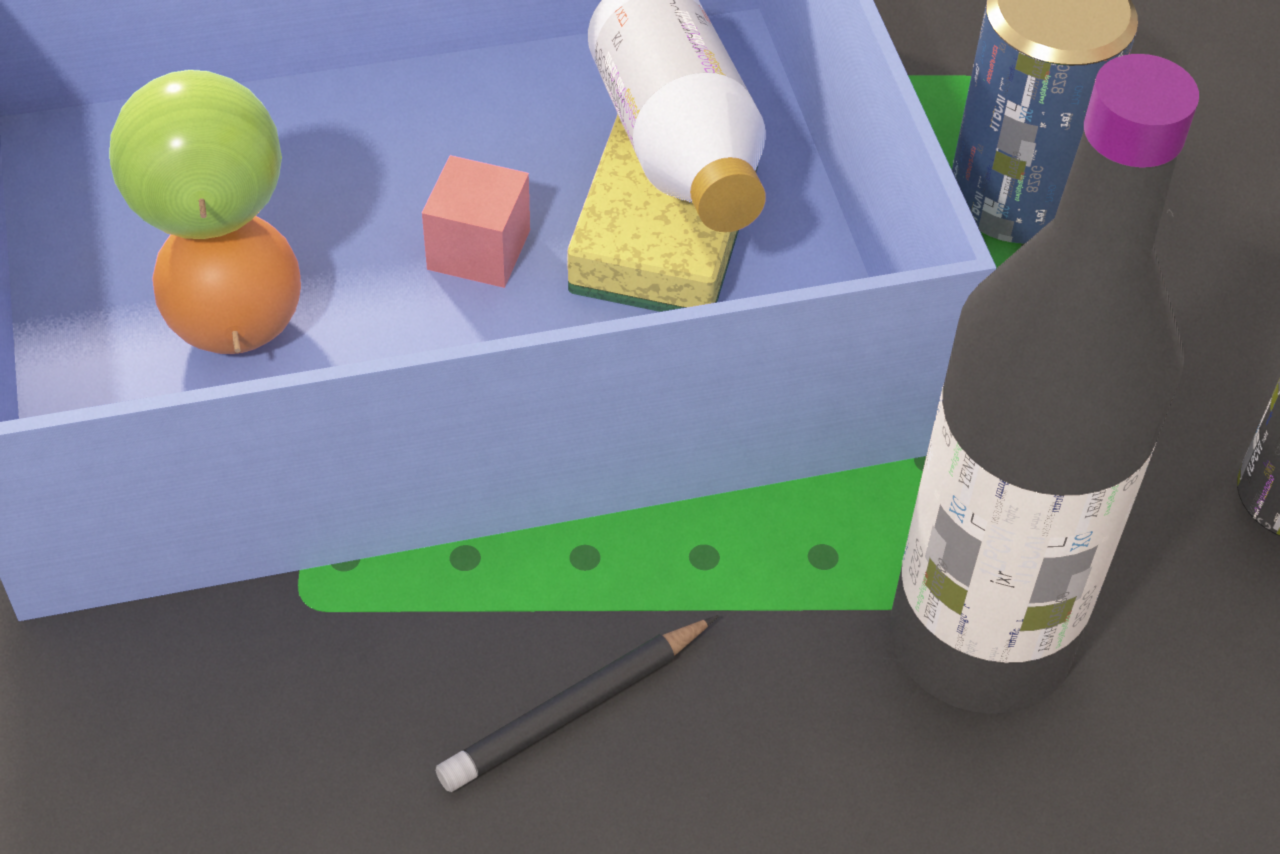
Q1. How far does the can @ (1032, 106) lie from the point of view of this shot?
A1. 88.0 cm

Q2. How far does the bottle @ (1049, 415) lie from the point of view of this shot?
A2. 65.1 cm

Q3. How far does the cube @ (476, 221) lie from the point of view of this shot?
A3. 89.9 cm

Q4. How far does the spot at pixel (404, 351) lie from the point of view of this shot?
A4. 90.1 cm

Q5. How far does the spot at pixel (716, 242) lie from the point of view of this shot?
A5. 90.7 cm

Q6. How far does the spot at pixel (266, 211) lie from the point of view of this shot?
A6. 95.1 cm

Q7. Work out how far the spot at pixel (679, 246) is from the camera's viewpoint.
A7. 90.5 cm

